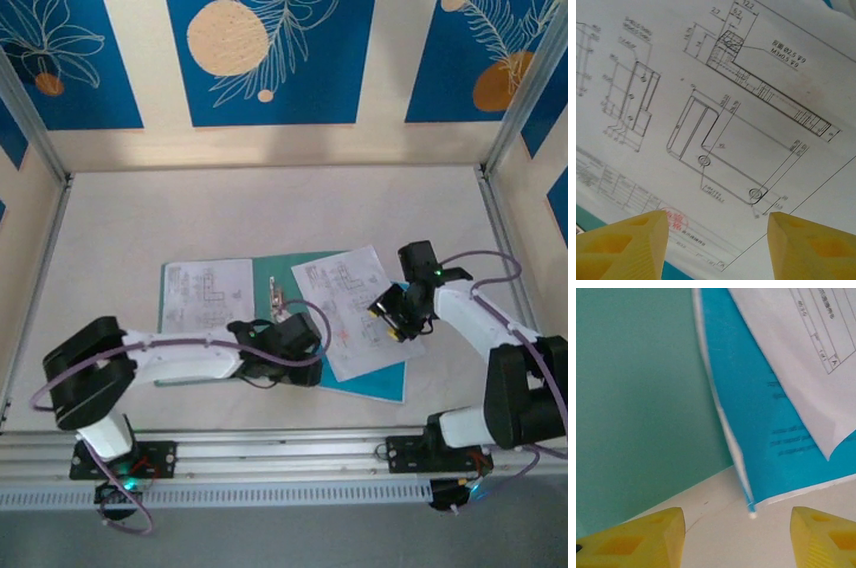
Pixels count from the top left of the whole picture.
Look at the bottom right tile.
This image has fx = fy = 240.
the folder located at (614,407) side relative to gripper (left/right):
left
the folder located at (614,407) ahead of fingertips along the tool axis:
2.8 cm
